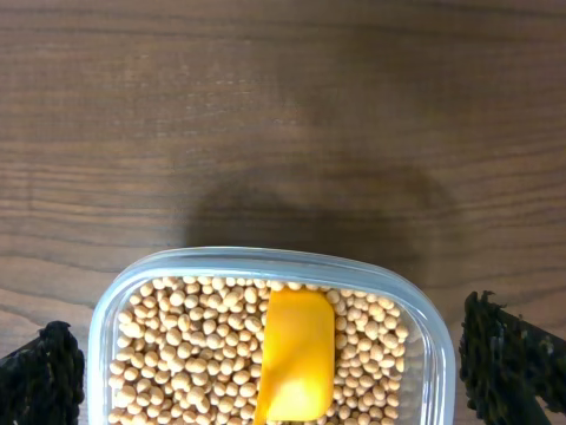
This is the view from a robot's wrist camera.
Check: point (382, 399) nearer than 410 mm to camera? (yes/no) yes
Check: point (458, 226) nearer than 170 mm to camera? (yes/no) no
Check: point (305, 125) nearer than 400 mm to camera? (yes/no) yes
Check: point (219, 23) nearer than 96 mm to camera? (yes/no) no
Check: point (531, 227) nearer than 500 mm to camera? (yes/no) yes
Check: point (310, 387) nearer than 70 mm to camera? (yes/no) no
